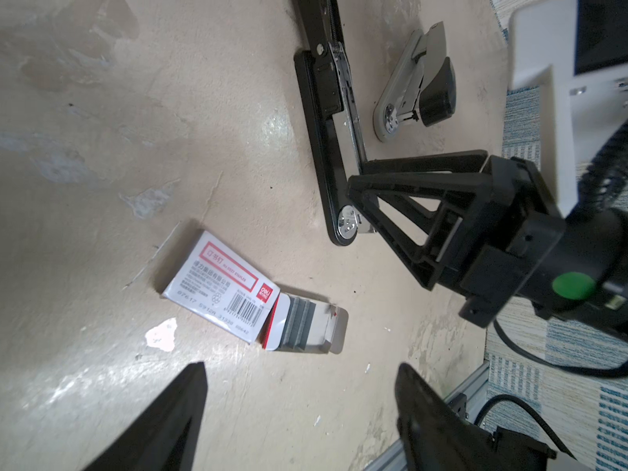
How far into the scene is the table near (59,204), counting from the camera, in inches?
Approx. 4.3 in.

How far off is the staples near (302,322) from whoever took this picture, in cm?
Approx. 21.3 cm.

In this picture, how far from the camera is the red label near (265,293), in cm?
Approx. 18.0 cm.

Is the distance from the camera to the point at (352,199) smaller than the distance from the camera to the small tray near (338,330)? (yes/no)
Yes.

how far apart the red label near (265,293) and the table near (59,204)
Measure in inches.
Approx. 4.6 in.

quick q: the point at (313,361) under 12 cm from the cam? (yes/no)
No.

